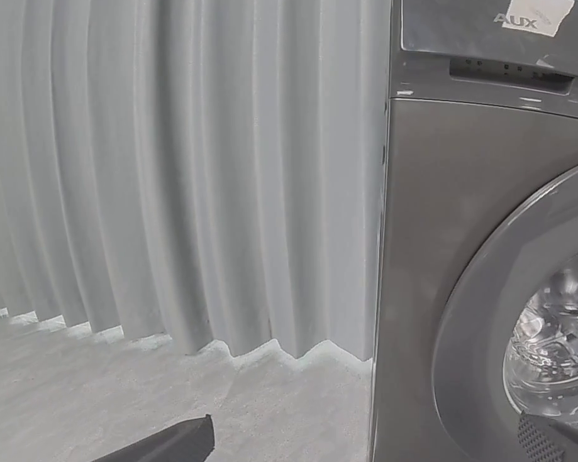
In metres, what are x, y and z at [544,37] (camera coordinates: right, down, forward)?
(0.218, -0.183, 0.212)

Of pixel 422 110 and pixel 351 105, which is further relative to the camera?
pixel 351 105

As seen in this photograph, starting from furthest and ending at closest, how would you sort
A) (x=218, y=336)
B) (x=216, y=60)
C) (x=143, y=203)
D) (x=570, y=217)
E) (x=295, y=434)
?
(x=218, y=336)
(x=143, y=203)
(x=216, y=60)
(x=295, y=434)
(x=570, y=217)

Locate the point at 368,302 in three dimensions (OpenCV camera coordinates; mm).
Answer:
(218, 201, 880)

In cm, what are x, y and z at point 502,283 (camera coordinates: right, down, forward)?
(20.1, 4.9, 26.6)

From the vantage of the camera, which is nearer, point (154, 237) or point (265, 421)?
point (265, 421)

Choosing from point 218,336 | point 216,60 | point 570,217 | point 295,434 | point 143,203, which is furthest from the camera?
point 218,336

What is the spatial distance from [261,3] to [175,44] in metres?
0.257

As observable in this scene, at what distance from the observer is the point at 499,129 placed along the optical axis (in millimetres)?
253

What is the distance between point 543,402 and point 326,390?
617 millimetres

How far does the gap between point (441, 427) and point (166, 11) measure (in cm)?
111.1

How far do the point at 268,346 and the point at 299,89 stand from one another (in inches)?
31.85

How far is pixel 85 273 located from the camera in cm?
109.2

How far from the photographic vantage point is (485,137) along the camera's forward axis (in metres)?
0.259

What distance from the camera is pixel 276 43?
0.756m

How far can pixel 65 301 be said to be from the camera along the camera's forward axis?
1166 mm

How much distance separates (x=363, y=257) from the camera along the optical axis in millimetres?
855

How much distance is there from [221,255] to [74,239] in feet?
1.824

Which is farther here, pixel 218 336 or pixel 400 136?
pixel 218 336

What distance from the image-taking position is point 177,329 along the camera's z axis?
3.410 feet

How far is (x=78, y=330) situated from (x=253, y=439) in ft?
3.025

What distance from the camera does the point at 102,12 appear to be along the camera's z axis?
828 mm

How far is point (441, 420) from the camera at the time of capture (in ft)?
1.063
